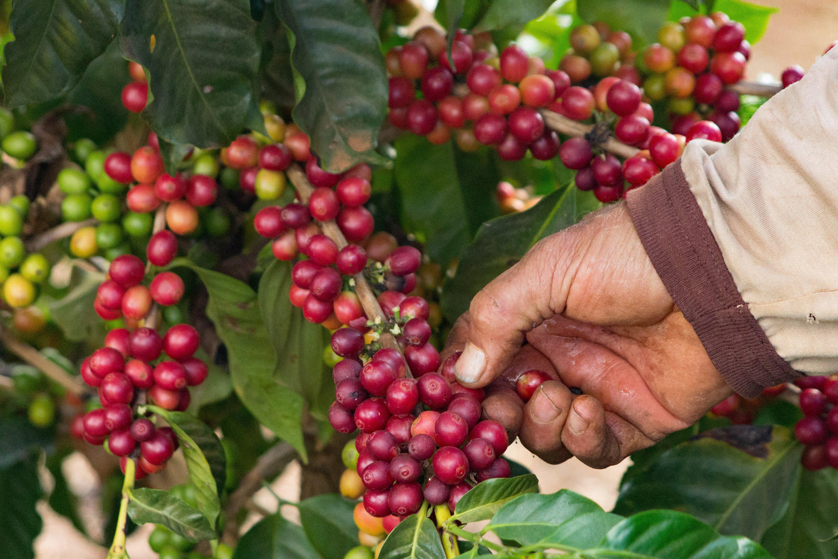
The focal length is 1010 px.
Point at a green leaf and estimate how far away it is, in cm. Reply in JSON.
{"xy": [250, 355], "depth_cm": 50.1}
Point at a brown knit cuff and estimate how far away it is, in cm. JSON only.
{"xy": [704, 284], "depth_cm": 41.8}
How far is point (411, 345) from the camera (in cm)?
41.9
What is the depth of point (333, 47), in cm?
44.5
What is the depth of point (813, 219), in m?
0.401
